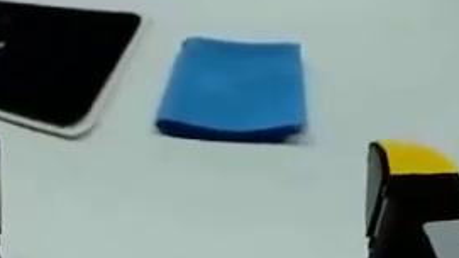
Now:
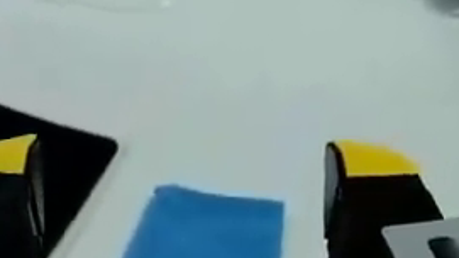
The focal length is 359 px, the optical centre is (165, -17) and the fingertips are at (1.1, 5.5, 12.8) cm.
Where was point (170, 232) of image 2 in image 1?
[202, 74]
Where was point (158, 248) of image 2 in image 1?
[193, 88]
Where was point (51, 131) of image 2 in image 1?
[76, 15]
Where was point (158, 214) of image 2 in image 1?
[188, 62]
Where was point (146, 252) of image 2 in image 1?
[182, 92]
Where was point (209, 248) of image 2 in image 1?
[239, 83]
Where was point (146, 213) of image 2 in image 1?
[177, 62]
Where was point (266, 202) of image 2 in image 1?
[285, 45]
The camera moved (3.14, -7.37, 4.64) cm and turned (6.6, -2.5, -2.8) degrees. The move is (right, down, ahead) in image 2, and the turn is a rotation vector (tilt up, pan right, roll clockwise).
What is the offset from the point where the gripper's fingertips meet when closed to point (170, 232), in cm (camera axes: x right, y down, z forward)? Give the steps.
Same point in image 1: (202, 74)
Lens distortion: too large to triangulate
Estimated depth: about 20.7 cm
Right of the camera: about 0.3 cm
Down from the camera: about 17.3 cm
Offset = (right, down, depth) - fingertips = (0.3, 17.3, 20.7) - (1.1, 5.5, 12.8) = (-0.8, 11.8, 7.9) cm
Between the fingers? no
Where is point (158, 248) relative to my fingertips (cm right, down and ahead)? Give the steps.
Same point in image 1: (193, 88)
Lens distortion: too large to triangulate
Estimated depth: about 19.4 cm
Right of the camera: about -0.5 cm
Down from the camera: about 17.8 cm
Offset = (right, down, depth) - fingertips = (-0.5, 17.8, 19.4) - (1.1, 5.5, 12.8) = (-1.6, 12.3, 6.6) cm
Between the fingers? no
